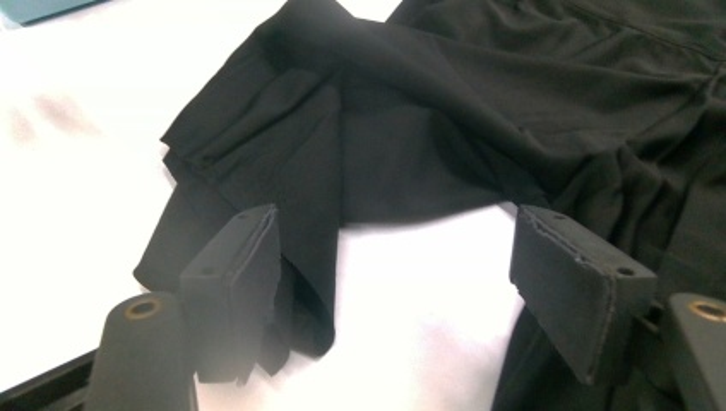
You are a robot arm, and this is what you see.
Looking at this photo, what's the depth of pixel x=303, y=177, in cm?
About 14.5cm.
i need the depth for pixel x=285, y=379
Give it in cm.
It's roughly 11.9cm from the lens.
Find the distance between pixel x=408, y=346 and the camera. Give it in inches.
It's about 4.9in away.
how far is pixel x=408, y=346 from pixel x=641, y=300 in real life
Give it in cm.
Approximately 7.6cm.
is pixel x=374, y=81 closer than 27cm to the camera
Yes.
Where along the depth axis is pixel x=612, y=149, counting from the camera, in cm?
14.2cm, roughly.
